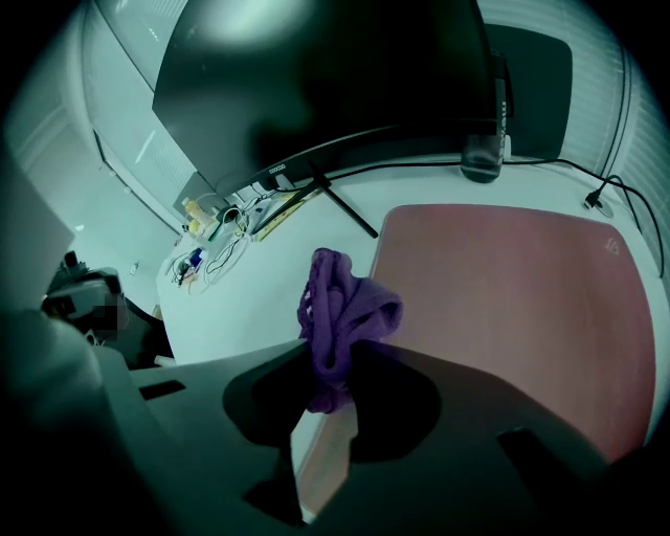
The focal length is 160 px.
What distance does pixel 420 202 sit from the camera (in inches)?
8.75

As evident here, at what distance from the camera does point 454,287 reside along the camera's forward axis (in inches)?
5.46

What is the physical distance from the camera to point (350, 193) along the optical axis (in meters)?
0.31

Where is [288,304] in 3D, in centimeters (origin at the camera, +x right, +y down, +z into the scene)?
(-6.7, 5.6, 21.9)

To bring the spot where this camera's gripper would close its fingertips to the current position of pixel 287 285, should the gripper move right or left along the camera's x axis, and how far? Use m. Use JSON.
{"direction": "left", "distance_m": 0.067}

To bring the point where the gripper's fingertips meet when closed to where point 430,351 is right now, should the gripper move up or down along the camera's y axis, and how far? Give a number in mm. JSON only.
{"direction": "down", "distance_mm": 24}

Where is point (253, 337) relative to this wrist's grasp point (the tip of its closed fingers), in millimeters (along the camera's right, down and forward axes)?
(-116, 56, 106)

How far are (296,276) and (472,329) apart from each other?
9.04 inches

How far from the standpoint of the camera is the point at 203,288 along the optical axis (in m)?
0.37

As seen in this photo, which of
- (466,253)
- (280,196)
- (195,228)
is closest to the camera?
(466,253)

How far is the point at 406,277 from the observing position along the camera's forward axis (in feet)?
0.55

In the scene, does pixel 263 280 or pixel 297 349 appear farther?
pixel 263 280

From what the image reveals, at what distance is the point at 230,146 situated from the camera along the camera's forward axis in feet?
0.75

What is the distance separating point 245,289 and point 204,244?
0.28m

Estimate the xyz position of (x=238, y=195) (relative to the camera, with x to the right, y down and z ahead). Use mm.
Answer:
(-443, -322, 624)

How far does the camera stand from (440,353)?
114mm

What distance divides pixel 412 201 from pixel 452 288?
6.10 inches

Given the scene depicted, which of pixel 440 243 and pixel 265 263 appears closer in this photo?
pixel 440 243

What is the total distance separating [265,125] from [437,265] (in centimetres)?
30.3

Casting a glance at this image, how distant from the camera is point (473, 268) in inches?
5.43

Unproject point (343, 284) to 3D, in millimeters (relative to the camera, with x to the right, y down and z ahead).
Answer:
(6, 13, 107)

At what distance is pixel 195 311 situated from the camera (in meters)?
0.33

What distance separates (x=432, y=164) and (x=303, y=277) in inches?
13.10

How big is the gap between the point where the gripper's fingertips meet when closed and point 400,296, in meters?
0.10

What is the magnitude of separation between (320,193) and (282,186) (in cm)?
17.5

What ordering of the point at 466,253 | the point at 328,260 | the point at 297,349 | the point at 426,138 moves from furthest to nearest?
1. the point at 426,138
2. the point at 466,253
3. the point at 328,260
4. the point at 297,349

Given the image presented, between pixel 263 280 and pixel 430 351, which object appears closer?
pixel 430 351
